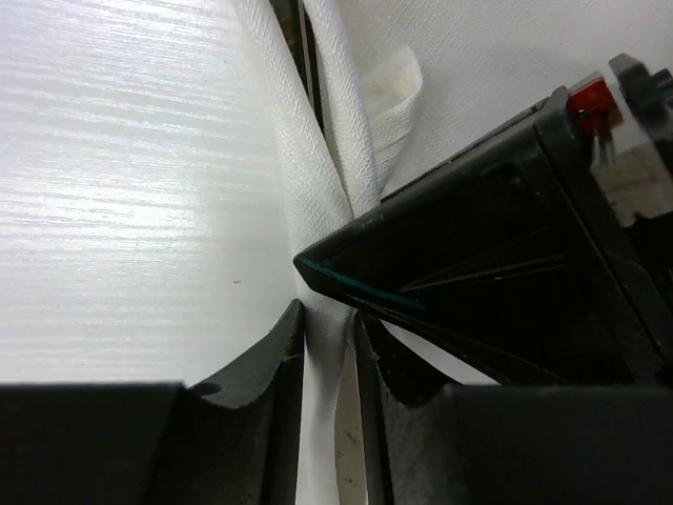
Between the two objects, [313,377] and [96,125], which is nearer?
[96,125]

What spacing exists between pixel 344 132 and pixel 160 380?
4.37 inches

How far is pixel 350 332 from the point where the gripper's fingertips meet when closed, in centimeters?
1.1

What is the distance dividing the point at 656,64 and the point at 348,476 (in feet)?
0.655

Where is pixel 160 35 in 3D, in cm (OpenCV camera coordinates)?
(-5.1, -6.4, 12.0)

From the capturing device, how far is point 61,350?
14.2 cm

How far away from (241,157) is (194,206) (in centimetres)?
2.3

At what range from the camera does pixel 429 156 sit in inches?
5.74

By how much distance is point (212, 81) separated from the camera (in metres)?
0.126

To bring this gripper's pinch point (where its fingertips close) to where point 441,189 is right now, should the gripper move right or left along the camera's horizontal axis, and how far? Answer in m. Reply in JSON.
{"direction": "right", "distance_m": 0.025}

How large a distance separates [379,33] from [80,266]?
12.4cm

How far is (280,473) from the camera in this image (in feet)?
0.274

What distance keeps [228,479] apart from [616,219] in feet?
0.238

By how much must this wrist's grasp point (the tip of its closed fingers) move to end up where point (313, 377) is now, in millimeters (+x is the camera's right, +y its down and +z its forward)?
(-6, 26, 7)

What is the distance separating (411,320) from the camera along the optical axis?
114mm

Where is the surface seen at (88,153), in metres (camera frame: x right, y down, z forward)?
(-0.076, -0.031, 0.126)

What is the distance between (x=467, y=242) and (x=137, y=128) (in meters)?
0.103

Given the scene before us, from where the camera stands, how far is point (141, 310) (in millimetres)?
142

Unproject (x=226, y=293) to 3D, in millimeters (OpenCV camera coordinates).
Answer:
(-38, 14, 146)

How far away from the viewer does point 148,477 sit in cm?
3.3

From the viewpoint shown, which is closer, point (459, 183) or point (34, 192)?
point (459, 183)

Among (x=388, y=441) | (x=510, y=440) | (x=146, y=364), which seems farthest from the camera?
(x=146, y=364)

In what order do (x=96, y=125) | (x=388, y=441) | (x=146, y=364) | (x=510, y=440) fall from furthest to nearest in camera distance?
(x=146, y=364), (x=96, y=125), (x=388, y=441), (x=510, y=440)

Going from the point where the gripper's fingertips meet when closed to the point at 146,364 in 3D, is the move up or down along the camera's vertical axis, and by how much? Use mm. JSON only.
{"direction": "down", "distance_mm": 20}

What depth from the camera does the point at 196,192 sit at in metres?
0.134

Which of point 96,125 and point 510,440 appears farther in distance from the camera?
point 96,125

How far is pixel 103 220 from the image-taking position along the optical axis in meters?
0.132
